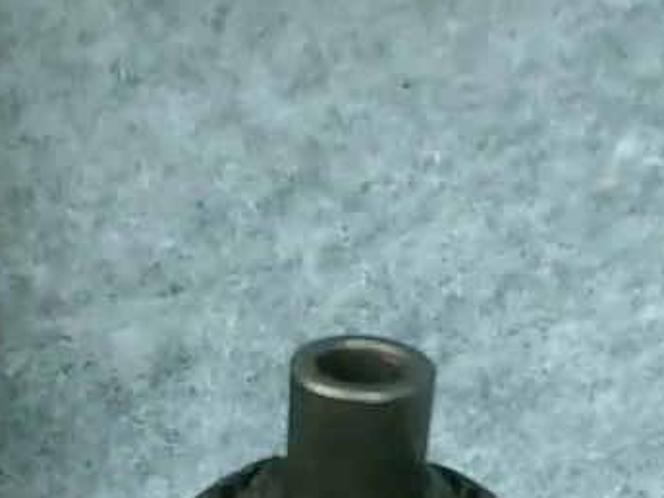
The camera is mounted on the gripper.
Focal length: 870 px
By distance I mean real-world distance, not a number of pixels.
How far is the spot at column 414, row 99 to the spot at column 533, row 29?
The estimated distance from the spot at column 533, row 29 to the spot at column 414, row 99 is 2.5 cm.
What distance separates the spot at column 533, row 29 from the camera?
The z-distance from the camera to the spot at column 533, row 29 is 16.2 cm.
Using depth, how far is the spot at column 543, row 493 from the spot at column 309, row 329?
Measured point to point, the spot at column 543, row 493 and the spot at column 309, row 329 are 5.4 cm apart.
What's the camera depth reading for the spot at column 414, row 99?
The distance from the camera to the spot at column 414, row 99 is 16.7 cm.
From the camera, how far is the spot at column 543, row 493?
Along the camera's viewing axis, the spot at column 543, row 493 is 15.2 cm out.
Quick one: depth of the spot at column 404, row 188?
The spot at column 404, row 188 lies at roughly 16.6 cm from the camera.
